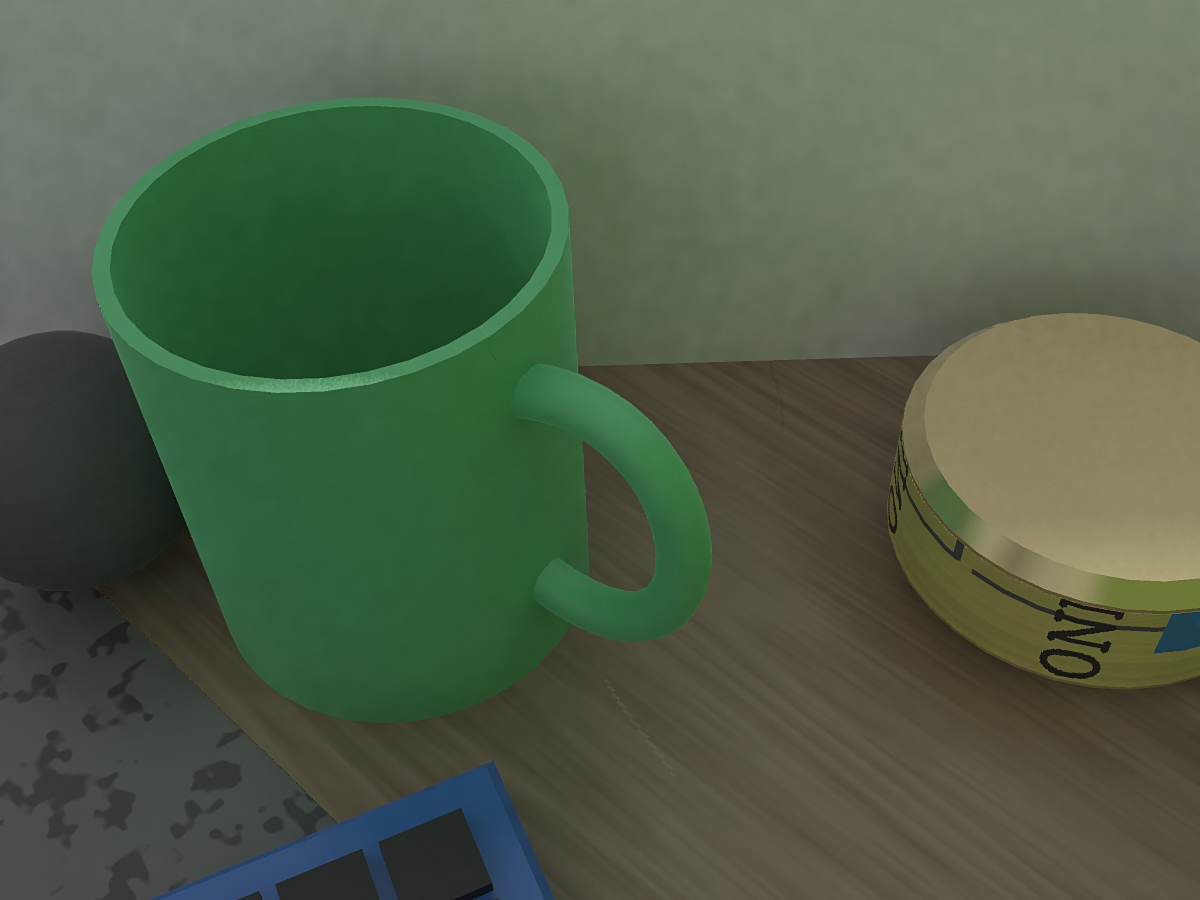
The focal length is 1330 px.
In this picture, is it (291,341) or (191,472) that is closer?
(191,472)

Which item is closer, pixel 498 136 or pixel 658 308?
pixel 498 136

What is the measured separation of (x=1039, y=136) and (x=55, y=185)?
8.81 inches

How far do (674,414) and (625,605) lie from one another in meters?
0.09

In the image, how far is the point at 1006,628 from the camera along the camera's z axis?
0.888 ft

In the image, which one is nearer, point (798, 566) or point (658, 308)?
point (798, 566)

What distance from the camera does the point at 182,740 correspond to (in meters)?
0.28

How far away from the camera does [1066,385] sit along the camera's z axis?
0.29 meters

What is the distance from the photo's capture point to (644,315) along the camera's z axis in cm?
33.6

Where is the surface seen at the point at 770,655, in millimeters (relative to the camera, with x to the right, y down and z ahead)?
(37, 44, 286)

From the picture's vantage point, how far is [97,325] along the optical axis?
1.105 feet

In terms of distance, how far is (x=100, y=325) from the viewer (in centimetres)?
33.7

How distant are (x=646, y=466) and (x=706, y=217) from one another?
112mm

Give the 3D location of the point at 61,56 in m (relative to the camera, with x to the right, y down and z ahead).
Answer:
(-0.114, -0.083, 0.282)

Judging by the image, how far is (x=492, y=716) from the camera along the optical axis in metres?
0.28

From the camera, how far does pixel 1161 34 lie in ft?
0.92

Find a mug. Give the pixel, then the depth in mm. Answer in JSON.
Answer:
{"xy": [402, 471], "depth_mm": 224}
